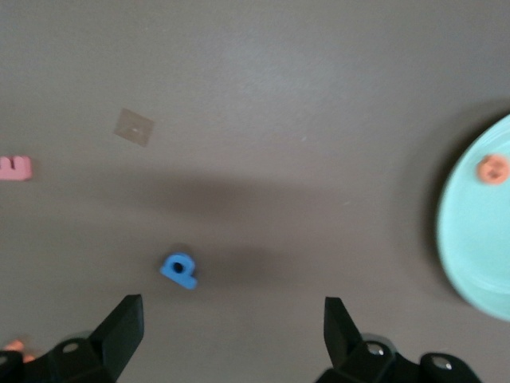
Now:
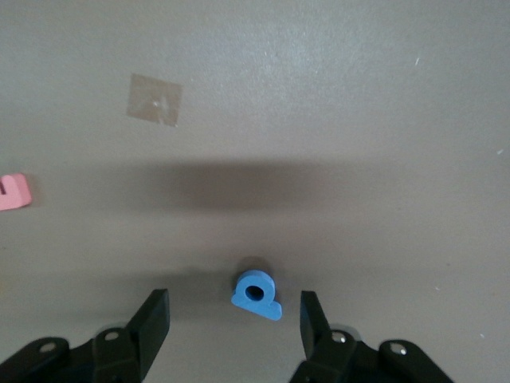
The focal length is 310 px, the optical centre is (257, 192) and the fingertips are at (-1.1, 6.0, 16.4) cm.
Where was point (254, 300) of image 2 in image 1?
[176, 273]
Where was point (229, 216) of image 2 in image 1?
[170, 213]
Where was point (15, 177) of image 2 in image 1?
[24, 159]
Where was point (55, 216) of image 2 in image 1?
[46, 191]
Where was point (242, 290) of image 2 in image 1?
[169, 264]
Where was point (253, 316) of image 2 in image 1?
[173, 284]
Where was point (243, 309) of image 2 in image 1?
[167, 277]
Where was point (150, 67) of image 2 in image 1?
[135, 106]
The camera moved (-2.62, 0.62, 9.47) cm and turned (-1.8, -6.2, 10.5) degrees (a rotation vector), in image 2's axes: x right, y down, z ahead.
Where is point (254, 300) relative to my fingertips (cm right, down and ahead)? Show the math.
Same point in image 1: (176, 273)
Lens distortion: small
Corrected for the turn = (176, 273) rotated by (1.8, 6.2, -10.5) degrees = (226, 271)
Disparity in y = 271 - 300 = -29 px
Pixels from centre = 271 - 192 = 79 px
Depth = (focal length × move down - pixels from centre × move ahead) / disparity = (310 × 0.62 - 79 × 9.47) / (-29) = (192.2 - 748.13) / (-29) = -555.93 / (-29) = 19.2 cm
Right of the camera = (x - centre x) × depth / focal length = (254 - 257) × 19.2 / 310 = -0.2 cm
Down from the camera = (y - centre y) × depth / focal length = (300 - 192) × 19.2 / 310 = 6.7 cm
From the fingertips = (right, down, depth) - fingertips = (-0.2, 6.7, 19.2) - (-1.1, 6.0, 16.4) = (0.9, 0.7, 2.8) cm
Between the fingers? no
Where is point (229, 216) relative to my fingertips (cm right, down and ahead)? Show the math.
Same point in image 1: (170, 213)
Lens distortion: small
Corrected for the turn = (170, 213) rotated by (1.8, 6.2, -10.5) degrees = (209, 215)
Disparity in x = 209 - 229 = -20 px
Pixels from centre = 209 - 257 = -48 px
Depth = (focal length × move right - pixels from centre × move ahead) / disparity = (310 × (-2.62) - (-48) × 9.47) / (-20) = (-812.2 - (-454.56)) / (-20) = -357.64 / (-20) = 17.9 cm
Right of the camera = (x - centre x) × depth / focal length = (229 - 257) × 17.9 / 310 = -1.6 cm
Down from the camera = (y - centre y) × depth / focal length = (216 - 192) × 17.9 / 310 = 1.4 cm
From the fingertips = (right, down, depth) - fingertips = (-1.6, 1.4, 17.9) - (-1.1, 6.0, 16.4) = (-0.5, -4.6, 1.5) cm
Between the fingers? no
